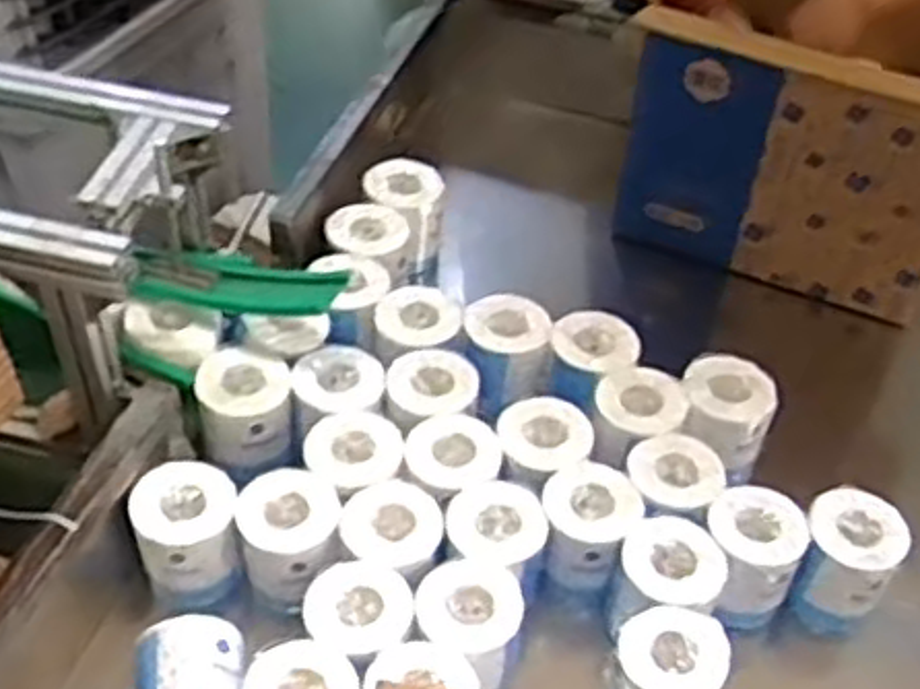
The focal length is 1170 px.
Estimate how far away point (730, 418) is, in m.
1.21
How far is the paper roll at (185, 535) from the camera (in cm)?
113.1
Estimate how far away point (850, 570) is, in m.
1.12
